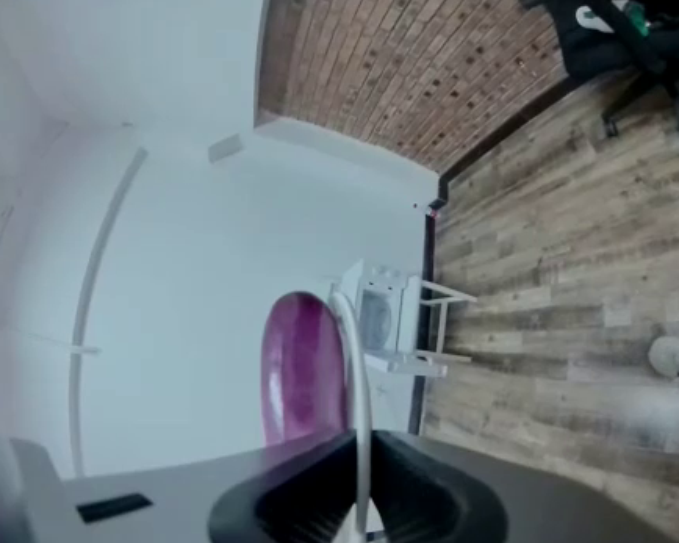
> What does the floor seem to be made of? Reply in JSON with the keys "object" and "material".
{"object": "floor", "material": "wood or wood-look planks"}
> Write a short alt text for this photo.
A sideways view from a gripper camera of a room with a pale wall, a brick-patterned section and a plank floor, with a shiny purple object close to the gripper.
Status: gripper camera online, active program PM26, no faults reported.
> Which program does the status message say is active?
Program PM26
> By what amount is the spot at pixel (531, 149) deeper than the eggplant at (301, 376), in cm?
about 85.5 centimetres
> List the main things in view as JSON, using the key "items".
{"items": ["shiny purple rounded object", "gripper", "white curved strip", "white toy-like kitchen unit", "black wheeled chair", "brick-patterned wall", "pale wall", "plank floor"]}
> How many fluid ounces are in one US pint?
One US pint is 16 US fluid ounces.
